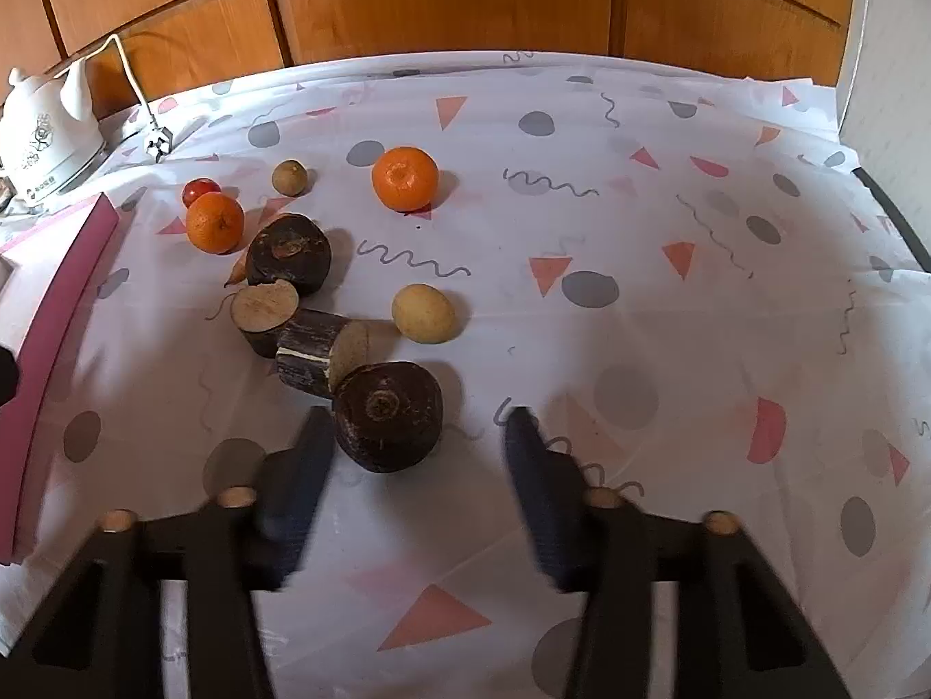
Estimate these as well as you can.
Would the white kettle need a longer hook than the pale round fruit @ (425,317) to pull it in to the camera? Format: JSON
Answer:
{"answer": "yes"}
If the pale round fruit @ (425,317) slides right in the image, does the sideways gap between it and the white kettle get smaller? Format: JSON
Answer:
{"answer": "no"}
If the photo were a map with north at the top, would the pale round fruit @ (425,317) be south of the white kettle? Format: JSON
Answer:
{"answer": "yes"}
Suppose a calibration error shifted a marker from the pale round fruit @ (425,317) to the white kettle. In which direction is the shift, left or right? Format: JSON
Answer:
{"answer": "left"}
